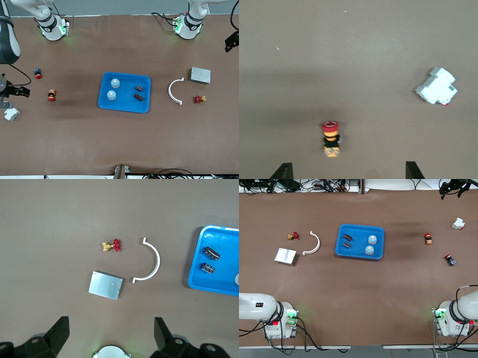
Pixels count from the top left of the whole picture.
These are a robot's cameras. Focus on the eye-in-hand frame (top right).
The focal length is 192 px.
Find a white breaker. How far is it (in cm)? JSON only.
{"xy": [437, 86], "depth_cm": 42.8}
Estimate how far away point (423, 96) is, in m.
0.434
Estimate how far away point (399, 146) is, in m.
0.483
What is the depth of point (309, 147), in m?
0.461
